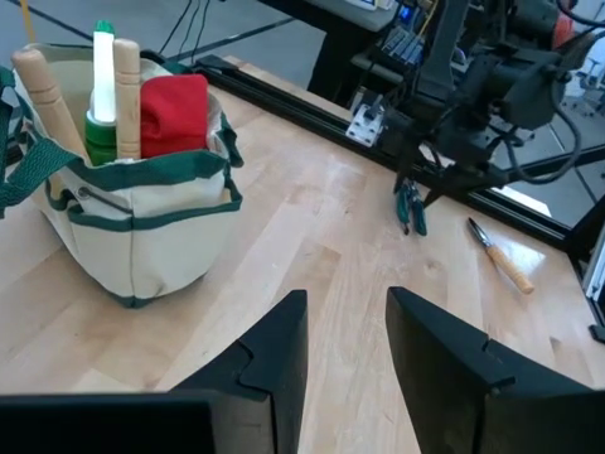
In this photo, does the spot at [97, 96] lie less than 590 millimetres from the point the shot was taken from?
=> Yep
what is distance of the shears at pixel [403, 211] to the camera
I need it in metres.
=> About 0.598 metres
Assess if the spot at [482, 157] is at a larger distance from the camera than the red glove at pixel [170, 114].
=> Yep
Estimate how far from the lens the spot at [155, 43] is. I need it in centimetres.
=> About 303.5 centimetres
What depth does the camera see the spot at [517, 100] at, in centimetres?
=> About 42.0 centimetres
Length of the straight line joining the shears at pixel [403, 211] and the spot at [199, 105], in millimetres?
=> About 365 millimetres
